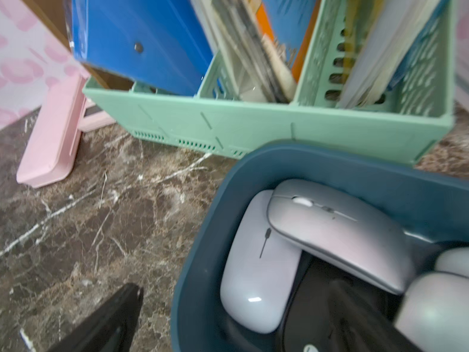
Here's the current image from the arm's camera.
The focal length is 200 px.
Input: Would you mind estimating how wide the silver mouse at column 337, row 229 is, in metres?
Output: Approx. 0.052 metres
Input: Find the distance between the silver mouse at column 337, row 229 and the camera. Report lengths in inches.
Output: Approx. 5.7 inches
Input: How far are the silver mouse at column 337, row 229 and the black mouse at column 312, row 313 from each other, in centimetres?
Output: Approx. 6.1 centimetres
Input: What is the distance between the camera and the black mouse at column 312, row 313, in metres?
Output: Approx. 0.148 metres
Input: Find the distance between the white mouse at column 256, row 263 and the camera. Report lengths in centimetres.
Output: Approx. 16.9 centimetres
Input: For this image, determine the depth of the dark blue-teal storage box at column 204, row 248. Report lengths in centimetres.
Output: Approx. 15.6 centimetres
